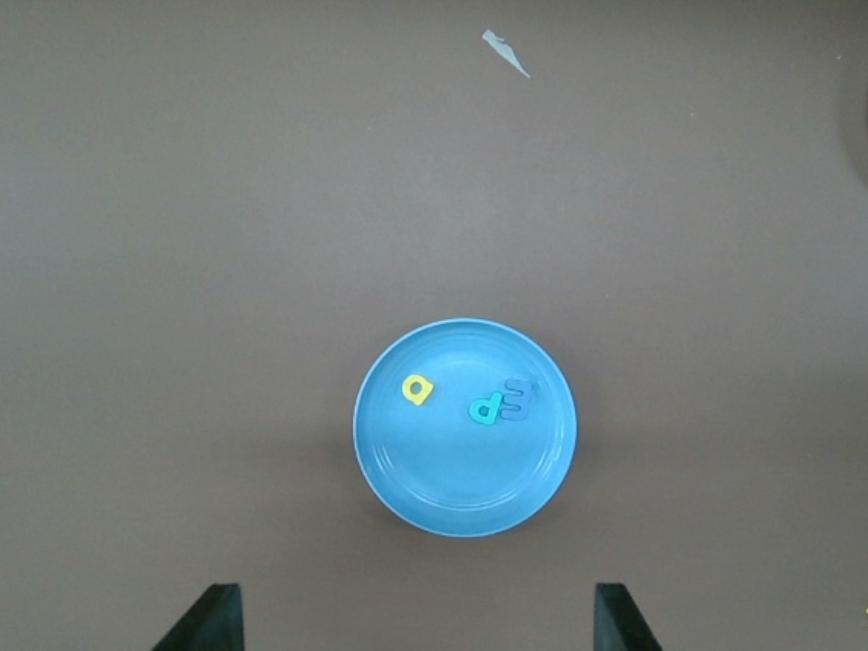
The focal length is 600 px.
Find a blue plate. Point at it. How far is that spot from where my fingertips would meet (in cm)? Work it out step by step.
Where the fingertips would meet: at (420, 596), depth ~ 16.4 cm
Blue plate: at (464, 463), depth ~ 55.3 cm
Forward = object depth - fingertip depth = 55.3 - 16.4 = 38.9 cm
Right of the fingertips ~ 1.7 cm
Down from the fingertips ~ 2.3 cm
Distance = sqrt(forward**2 + right**2 + down**2) = sqrt(38.9**2 + 1.7**2 + 2.3**2) = 39.0 cm
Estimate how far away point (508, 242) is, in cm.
53.9
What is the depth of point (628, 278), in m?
0.543
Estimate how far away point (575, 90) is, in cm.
52.6
